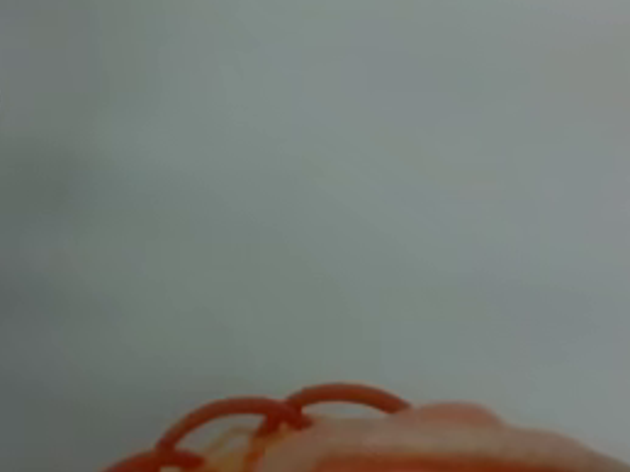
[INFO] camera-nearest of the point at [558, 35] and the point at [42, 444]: point at [42, 444]
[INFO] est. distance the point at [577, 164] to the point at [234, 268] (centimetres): 9
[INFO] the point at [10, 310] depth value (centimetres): 32
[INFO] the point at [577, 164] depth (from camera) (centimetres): 37
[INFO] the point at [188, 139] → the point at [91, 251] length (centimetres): 4
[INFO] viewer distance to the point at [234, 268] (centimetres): 34
